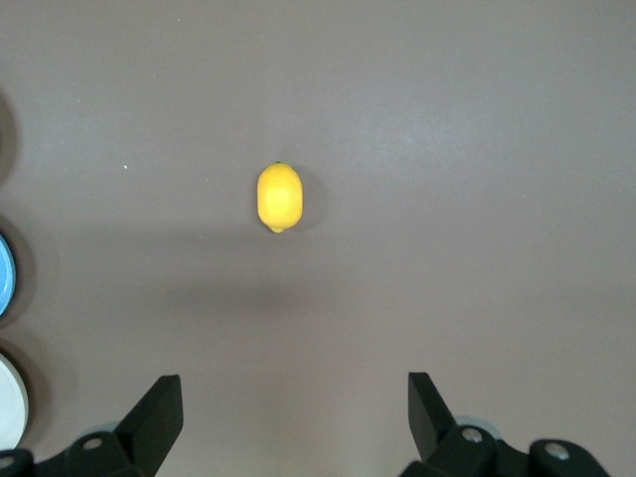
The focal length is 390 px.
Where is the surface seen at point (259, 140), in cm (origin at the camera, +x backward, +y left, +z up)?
(-53.2, 8.4, 13.8)

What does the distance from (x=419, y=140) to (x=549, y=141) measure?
0.577 feet

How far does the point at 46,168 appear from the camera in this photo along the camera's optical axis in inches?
21.54

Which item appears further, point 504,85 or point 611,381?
point 611,381

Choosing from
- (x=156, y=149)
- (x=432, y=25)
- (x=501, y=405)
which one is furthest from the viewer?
(x=501, y=405)

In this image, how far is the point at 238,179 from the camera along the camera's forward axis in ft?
1.778

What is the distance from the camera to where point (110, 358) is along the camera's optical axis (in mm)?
591

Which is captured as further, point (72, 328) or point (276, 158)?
point (72, 328)

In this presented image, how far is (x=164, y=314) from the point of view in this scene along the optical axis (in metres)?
0.577

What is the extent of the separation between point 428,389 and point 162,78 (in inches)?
21.28

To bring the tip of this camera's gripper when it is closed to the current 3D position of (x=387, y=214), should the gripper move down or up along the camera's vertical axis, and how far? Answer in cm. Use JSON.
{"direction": "up", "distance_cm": 9.6}

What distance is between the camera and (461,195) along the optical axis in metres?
0.535

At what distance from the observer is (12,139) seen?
1.778ft

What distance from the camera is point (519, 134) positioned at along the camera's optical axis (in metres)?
0.520

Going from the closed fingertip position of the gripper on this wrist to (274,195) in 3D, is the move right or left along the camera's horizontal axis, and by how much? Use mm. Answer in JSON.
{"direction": "left", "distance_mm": 47}

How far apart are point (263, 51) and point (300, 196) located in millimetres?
204

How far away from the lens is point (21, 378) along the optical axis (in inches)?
23.56

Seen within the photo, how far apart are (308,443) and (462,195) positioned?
447mm

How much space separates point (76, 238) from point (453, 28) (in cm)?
60.5

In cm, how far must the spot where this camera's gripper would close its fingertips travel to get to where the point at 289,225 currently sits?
35.5

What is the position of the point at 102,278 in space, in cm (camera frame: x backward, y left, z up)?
(-57.1, 32.5, -5.8)

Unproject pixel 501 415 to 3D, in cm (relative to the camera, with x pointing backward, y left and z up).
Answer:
(-58.6, -27.8, -27.0)

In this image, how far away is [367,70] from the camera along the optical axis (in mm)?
513

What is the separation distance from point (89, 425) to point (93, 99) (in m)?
0.503

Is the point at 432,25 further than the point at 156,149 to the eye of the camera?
No

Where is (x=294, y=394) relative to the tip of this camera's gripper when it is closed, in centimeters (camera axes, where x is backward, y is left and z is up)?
(-42.7, 2.9, -17.8)

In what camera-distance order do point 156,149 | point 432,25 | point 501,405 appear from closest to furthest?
point 432,25 < point 156,149 < point 501,405
